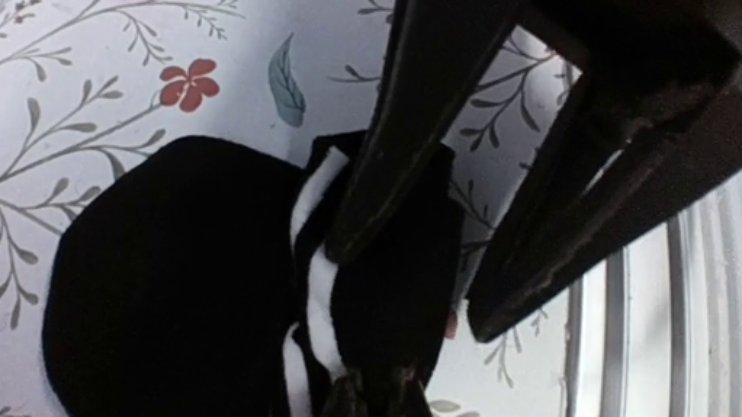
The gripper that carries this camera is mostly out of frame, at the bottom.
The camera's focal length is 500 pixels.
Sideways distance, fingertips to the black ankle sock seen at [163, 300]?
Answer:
Around 4.8 centimetres to the left.
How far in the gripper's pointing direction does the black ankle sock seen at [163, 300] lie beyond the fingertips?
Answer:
Looks like 1.4 centimetres.
